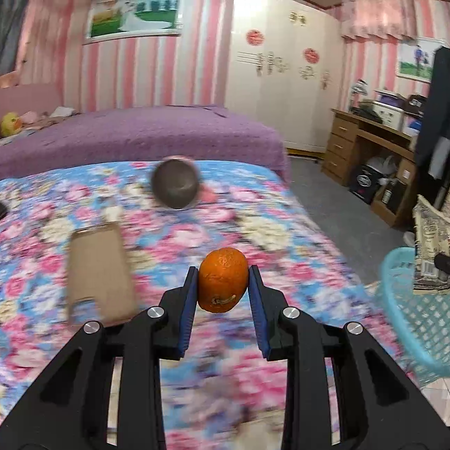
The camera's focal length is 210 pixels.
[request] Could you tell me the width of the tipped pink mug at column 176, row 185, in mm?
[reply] roughly 74 mm
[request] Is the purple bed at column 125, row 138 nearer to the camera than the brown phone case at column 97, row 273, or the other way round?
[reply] Pretty sure it's the brown phone case.
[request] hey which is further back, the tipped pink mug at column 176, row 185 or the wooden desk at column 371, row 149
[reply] It would be the wooden desk.
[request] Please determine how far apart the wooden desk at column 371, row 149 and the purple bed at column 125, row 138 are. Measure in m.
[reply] It's about 2.101 m.
